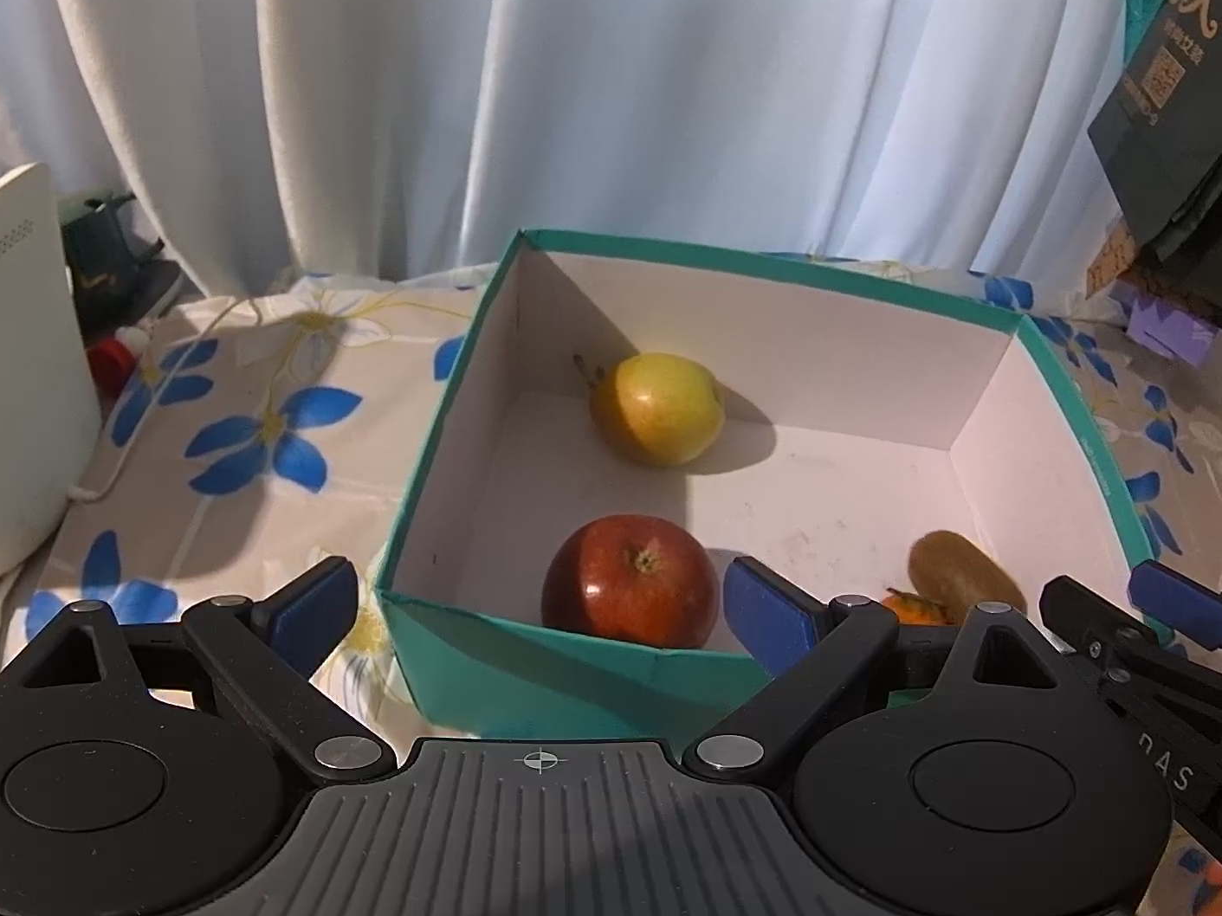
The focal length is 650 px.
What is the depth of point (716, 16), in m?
0.380
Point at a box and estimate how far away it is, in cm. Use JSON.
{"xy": [889, 412], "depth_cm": 34.1}
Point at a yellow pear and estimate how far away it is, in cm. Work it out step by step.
Position in the image: (658, 409)
Opposite edges: (590, 409), (723, 409)
Size in the image = 723 - 590 = 133 px
Physical size ~ 6.7 cm
Depth = focal length * physical size / size in the image = 650 * 6.7 / 133 = 32.7 cm
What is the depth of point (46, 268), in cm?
28.4
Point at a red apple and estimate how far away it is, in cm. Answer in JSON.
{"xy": [630, 577], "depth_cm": 22.9}
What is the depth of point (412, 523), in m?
0.193
